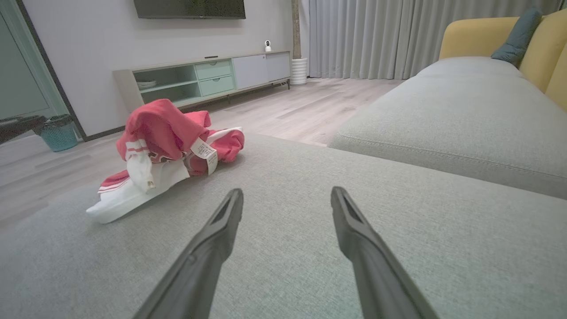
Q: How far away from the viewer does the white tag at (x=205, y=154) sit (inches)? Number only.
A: 12.4
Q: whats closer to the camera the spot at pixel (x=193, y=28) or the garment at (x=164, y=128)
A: garment at (x=164, y=128)
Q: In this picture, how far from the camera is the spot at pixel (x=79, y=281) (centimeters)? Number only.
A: 19.8
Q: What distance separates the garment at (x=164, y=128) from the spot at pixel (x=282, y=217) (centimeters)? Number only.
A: 15.5
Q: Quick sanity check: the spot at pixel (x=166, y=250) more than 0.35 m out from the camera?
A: No.
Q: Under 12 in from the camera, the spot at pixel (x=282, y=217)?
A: Yes.
